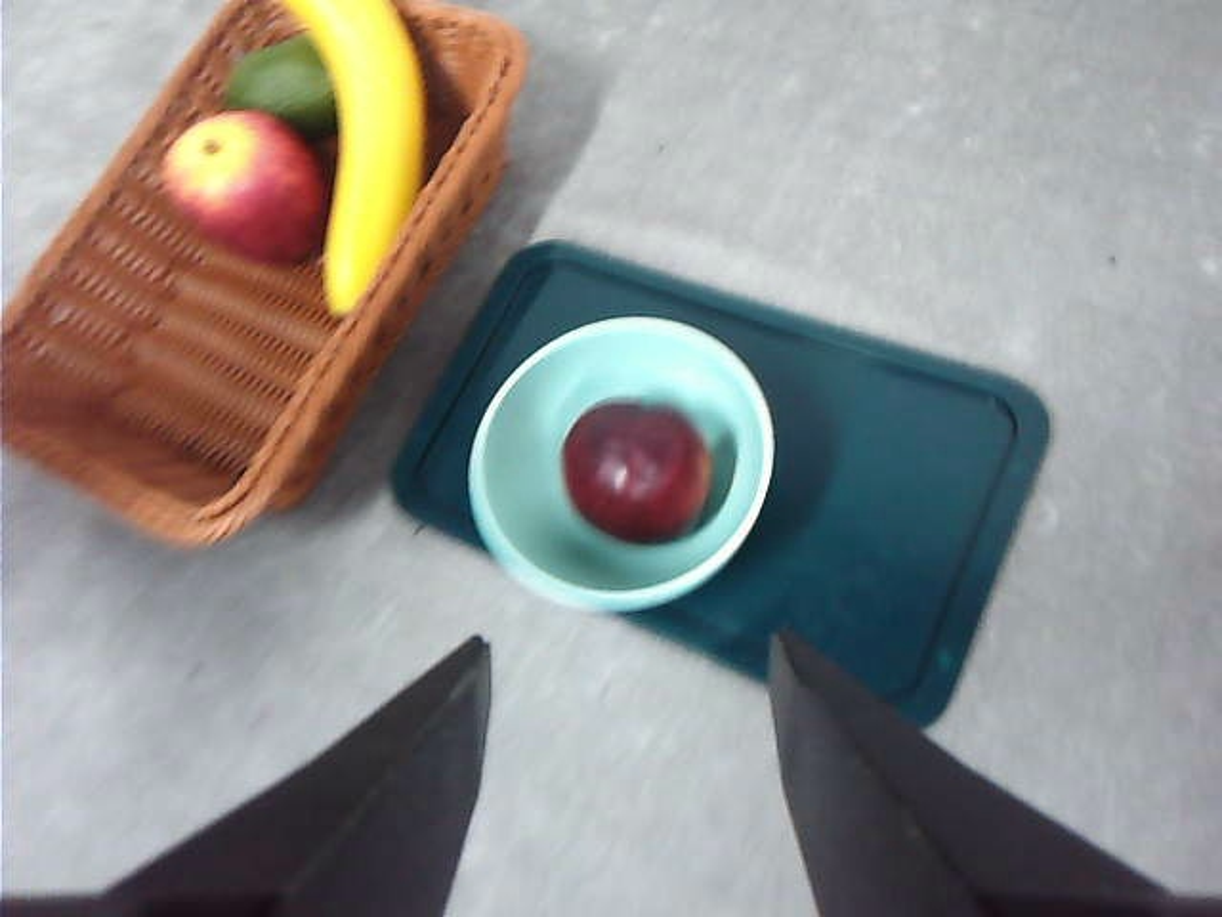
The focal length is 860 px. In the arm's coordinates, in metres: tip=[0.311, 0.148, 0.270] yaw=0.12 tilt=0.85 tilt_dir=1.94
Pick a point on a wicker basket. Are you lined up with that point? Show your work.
Wicker basket: pixel (174, 383)
Spot straight below the gripper: (785, 796)
Error right in the picture ≈ -0.304 m
Error up in the picture ≈ 0.204 m
Picture right, in the arm's axes = (cos(yaw), sin(yaw)) = (cos(0.12), sin(0.12)) = (0.993, 0.120)
Picture up, in the arm's axes = (-sin(yaw), cos(yaw)) = (-0.120, 0.993)
Move = error right × picture right + error up × picture up = -0.304 × (0.993, 0.120) + 0.204 × (-0.120, 0.993) = (-0.326, 0.166) m
Target = tip + move = (0.311, 0.148) + (-0.326, 0.166) = (-0.015, 0.314) m
Distance to move = √((-0.326)² + 0.166²) = 0.366 m
Lined up (within 0.02 m)? 0.366 ≥ 0.02, so no
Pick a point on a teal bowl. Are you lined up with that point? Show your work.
Teal bowl: pixel (529, 501)
Spot straight below the gripper: (785, 796)
Error right in the picture ≈ -0.097 m
Error up in the picture ≈ 0.115 m
Picture right, in the arm's axes = (cos(yaw), sin(yaw)) = (cos(0.12), sin(0.12)) = (0.993, 0.120)
Picture up, in the arm's axes = (-sin(yaw), cos(yaw)) = (-0.120, 0.993)
Move = error right × picture right + error up × picture up = -0.097 × (0.993, 0.120) + 0.115 × (-0.120, 0.993) = (-0.110, 0.103) m
Target = tip + move = (0.311, 0.148) + (-0.110, 0.103) = (0.201, 0.251) m
Distance to move = √((-0.110)² + 0.103²) = 0.151 m
Lined up (within 0.02 m)? 0.151 ≥ 0.02, so no
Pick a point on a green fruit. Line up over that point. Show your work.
Green fruit: pixel (283, 81)
Spot straight below the gripper: (785, 796)
Error right in the picture ≈ -0.220 m
Error up in the picture ≈ 0.333 m
Picture right, in the arm's axes = (cos(yaw), sin(yaw)) = (cos(0.12), sin(0.12)) = (0.993, 0.120)
Picture up, in the arm's axes = (-sin(yaw), cos(yaw)) = (-0.120, 0.993)
Move = error right × picture right + error up × picture up = -0.220 × (0.993, 0.120) + 0.333 × (-0.120, 0.993) = (-0.258, 0.304) m
Target = tip + move = (0.311, 0.148) + (-0.258, 0.304) = (0.053, 0.452) m
Distance to move = √((-0.258)² + 0.304²) = 0.399 m
Lined up before moving (within 0.02 m)? 0.399 ≥ 0.02, so no
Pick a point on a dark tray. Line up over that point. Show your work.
Dark tray: pixel (898, 537)
Spot straight below the gripper: (785, 796)
Error right in the picture ≈ 0.054 m
Error up in the picture ≈ 0.099 m
Picture right, in the arm's axes = (cos(yaw), sin(yaw)) = (cos(0.12), sin(0.12)) = (0.993, 0.120)
Picture up, in the arm's axes = (-sin(yaw), cos(yaw)) = (-0.120, 0.993)
Move = error right × picture right + error up × picture up = 0.054 × (0.993, 0.120) + 0.099 × (-0.120, 0.993) = (0.042, 0.105) m
Target = tip + move = (0.311, 0.148) + (0.042, 0.105) = (0.353, 0.253) m
Distance to move = √(0.042² + 0.105²) = 0.113 m
Lined up before moving (within 0.02 m)? 0.113 ≥ 0.02, so no
